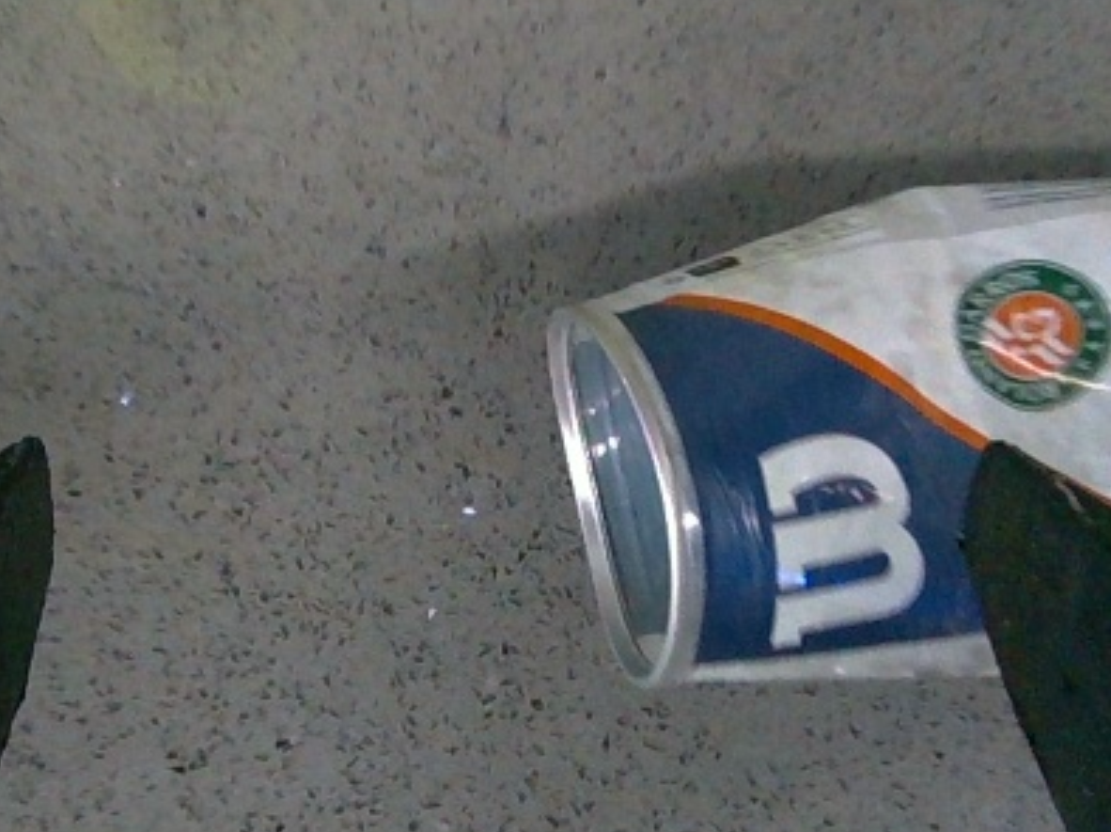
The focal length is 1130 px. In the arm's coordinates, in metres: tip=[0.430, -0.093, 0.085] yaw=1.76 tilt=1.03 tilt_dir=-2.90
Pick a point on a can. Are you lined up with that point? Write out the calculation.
Can: at (779, 407)
Going straight down, the gripper lands at: (485, 716)
Error right in the picture ≈ 0.051 m
Error up in the picture ≈ 0.040 m
Picture right, in the arm's axes = (cos(yaw), sin(yaw)) = (cos(1.76), sin(1.76)) = (-0.188, 0.982)
Picture up, in the arm's axes = (-sin(yaw), cos(yaw)) = (-0.982, -0.188)
Move = error right × picture right + error up × picture up = 0.051 × (-0.188, 0.982) + 0.040 × (-0.982, -0.188) = (-0.049, 0.043) m
New position = tip + move = (0.430, -0.093) + (-0.049, 0.043) = (0.381, -0.050) m
Length of the move = √((-0.049)² + 0.043²) = 0.065 m
Lined up (within 0.02 m)? 0.065 ≥ 0.02, so no
